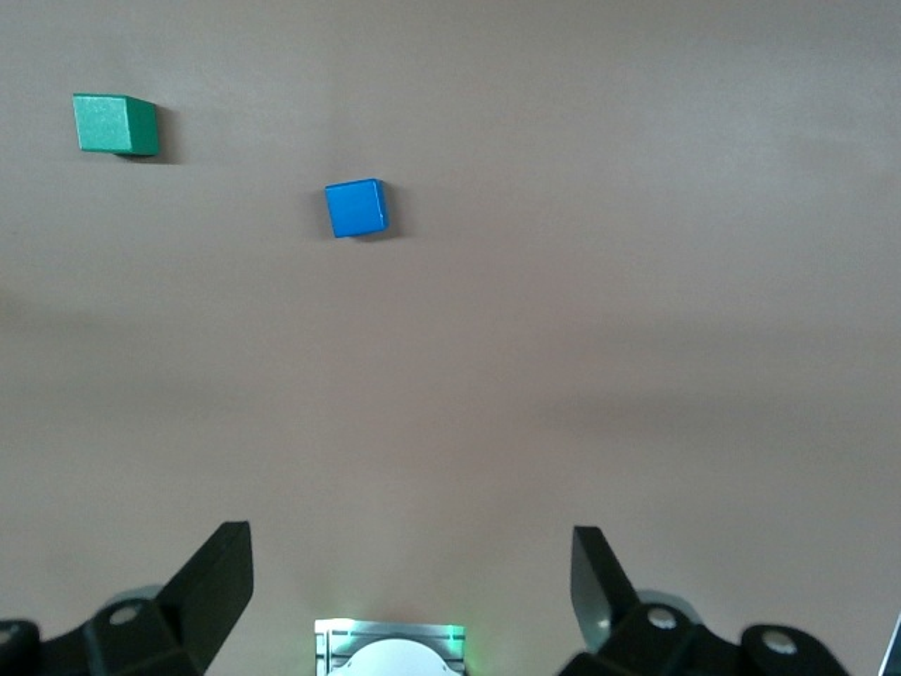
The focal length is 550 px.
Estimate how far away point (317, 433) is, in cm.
62.8
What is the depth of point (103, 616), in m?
0.105
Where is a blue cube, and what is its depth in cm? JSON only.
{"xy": [358, 210], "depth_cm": 52.0}
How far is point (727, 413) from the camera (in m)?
0.626
